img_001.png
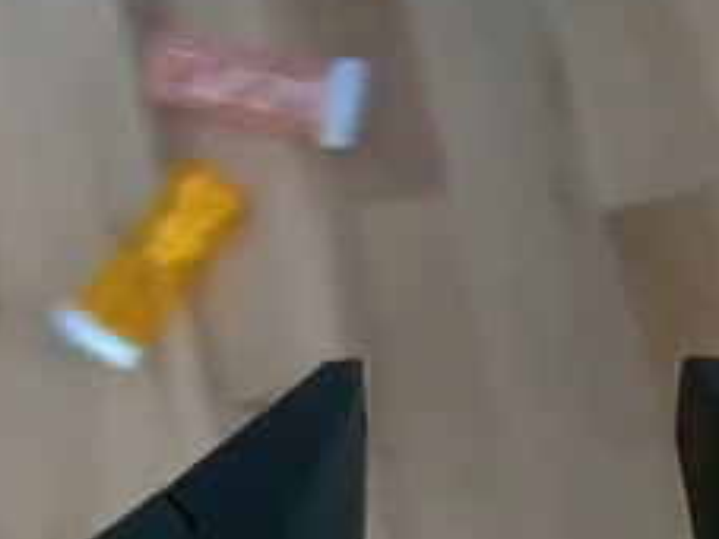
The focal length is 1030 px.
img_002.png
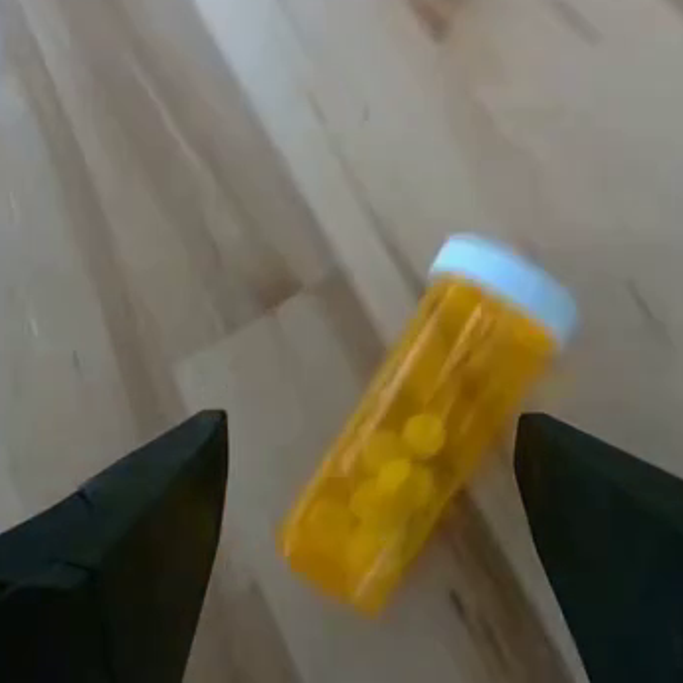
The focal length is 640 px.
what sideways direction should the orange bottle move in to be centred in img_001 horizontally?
Right.

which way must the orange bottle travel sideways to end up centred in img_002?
Left.

